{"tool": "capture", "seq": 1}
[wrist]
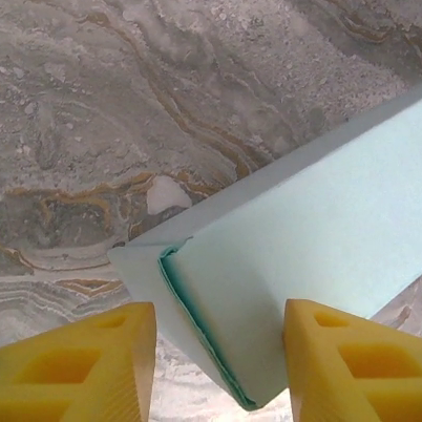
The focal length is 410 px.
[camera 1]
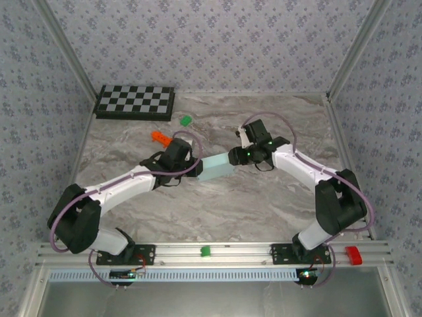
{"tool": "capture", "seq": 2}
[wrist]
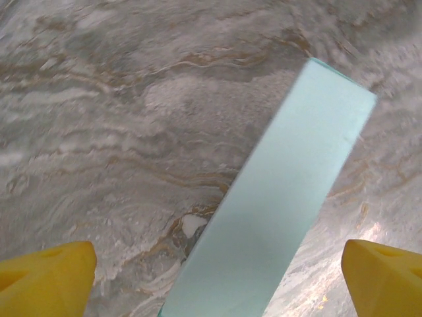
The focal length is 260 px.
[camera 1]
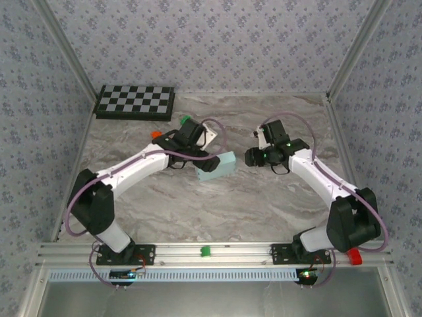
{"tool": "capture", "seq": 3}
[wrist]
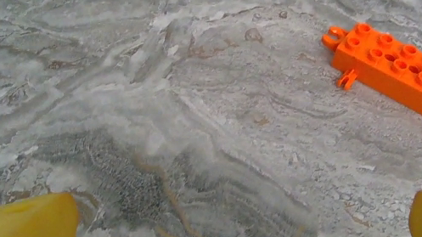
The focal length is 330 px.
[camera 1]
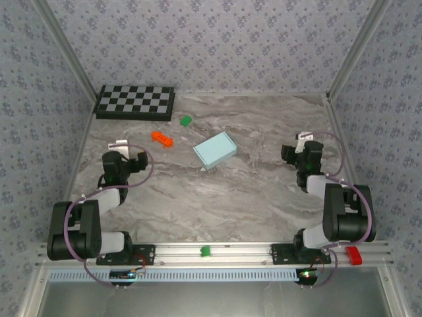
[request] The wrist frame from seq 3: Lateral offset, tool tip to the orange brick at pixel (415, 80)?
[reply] 10.8 cm right.
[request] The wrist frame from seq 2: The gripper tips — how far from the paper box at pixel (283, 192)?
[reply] About 5.1 cm.
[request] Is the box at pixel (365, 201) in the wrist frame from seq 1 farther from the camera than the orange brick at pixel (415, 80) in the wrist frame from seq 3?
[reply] No.
